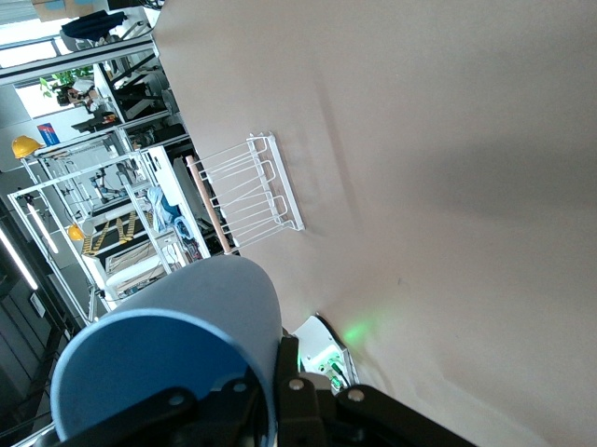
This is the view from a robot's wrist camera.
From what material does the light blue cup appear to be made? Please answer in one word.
Plastic
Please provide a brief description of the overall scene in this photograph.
The view, which appears turned on its side, shows a light blue cup near a black gripper, with a white wire rack resting on a plain, pale surface beyond it. A device glowing green is visible nearby. The background is a cluttered workspace with metal framing, yellow helmets and a person.
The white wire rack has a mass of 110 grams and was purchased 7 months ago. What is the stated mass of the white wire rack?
The stated mass of the white wire rack is 110 grams.
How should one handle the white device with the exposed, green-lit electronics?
It should be held by its outer casing, without touching the exposed electronics or pulling on any wires.
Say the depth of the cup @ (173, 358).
7.0 inches
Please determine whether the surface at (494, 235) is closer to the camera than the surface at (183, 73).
yep
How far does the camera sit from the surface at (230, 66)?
32.8 inches
